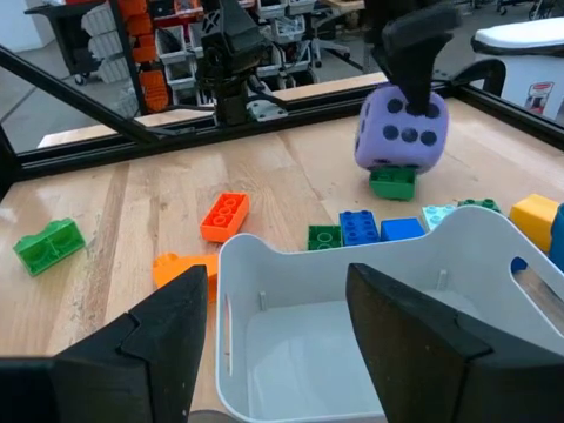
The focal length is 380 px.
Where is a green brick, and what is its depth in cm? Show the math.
Location: (393, 181)
Endpoints: (369, 183), (415, 183)
Apparent span = 415 − 369 = 46 px
Physical span ≈ 4.7 cm
Depth = focal length × physical span ÷ apparent span = 380 × 4.7 ÷ 46 = 38.8 cm
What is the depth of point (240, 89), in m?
0.574
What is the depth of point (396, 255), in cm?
28.7
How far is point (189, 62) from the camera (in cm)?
241.1
